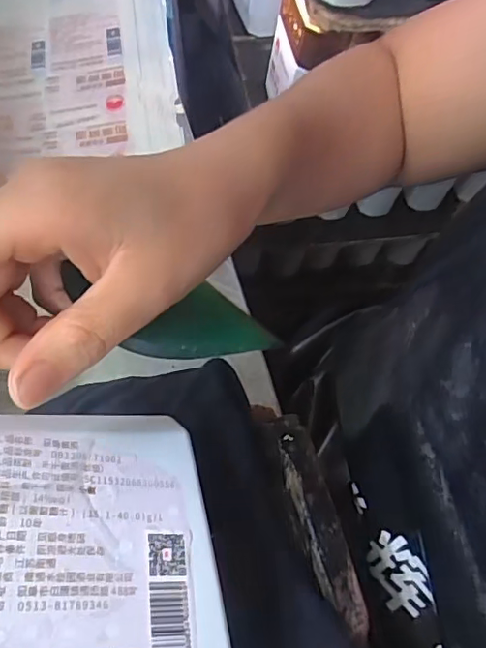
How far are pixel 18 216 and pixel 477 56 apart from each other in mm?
241

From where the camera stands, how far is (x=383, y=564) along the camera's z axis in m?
0.303

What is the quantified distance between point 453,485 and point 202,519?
108mm

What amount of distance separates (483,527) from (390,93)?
0.220 meters

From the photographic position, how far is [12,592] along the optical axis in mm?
153

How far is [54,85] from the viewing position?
0.496 metres

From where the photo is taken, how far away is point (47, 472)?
17.6 cm

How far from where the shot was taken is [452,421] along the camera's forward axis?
0.243m

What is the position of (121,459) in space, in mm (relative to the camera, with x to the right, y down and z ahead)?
(-44, 49, 193)

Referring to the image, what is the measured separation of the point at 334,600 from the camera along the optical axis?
24.4 cm

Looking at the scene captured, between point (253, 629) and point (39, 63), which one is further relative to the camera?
point (39, 63)

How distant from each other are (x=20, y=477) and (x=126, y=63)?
1.463 ft

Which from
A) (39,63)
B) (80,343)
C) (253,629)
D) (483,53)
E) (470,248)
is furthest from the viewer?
(39,63)

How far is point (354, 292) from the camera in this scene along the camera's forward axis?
1.725ft

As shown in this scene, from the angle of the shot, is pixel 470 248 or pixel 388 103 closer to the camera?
pixel 470 248

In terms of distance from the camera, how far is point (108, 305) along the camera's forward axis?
0.559ft

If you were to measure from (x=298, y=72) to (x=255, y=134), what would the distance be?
417 mm

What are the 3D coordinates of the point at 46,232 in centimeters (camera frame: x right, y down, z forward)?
(-6.0, -2.8, 16.0)

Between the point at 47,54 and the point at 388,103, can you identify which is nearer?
the point at 388,103

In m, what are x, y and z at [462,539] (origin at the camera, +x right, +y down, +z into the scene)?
(0.086, 0.087, 0.234)

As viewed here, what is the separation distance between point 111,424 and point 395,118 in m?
0.225

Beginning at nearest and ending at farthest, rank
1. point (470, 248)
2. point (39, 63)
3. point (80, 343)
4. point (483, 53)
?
point (80, 343)
point (470, 248)
point (483, 53)
point (39, 63)

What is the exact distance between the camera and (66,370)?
167 millimetres
